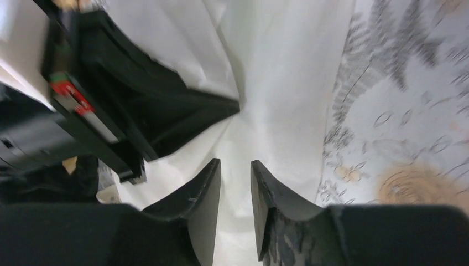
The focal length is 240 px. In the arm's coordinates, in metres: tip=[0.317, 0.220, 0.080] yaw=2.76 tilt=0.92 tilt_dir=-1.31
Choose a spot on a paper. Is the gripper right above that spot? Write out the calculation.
Paper: pixel (276, 66)
Going straight down, the gripper lands at: (288, 144)
Gap right in the image ~ -0.011 m
Gap up in the image ~ 0.065 m
Image right, in the arm's axes = (cos(yaw), sin(yaw)) = (cos(2.76), sin(2.76)) = (-0.928, 0.372)
Image up, in the arm's axes = (-sin(yaw), cos(yaw)) = (-0.372, -0.928)
Move = gap right * image right + gap up * image up = -0.011 * (-0.928, 0.372) + 0.065 * (-0.372, -0.928) = (-0.014, -0.064) m
Goal = tip + move = (0.317, 0.220) + (-0.014, -0.064) = (0.303, 0.156) m
Length of the move = sqrt((-0.014)**2 + (-0.064)**2) = 0.066 m
Lined up (within 0.02 m)? 0.066 >= 0.02, so no
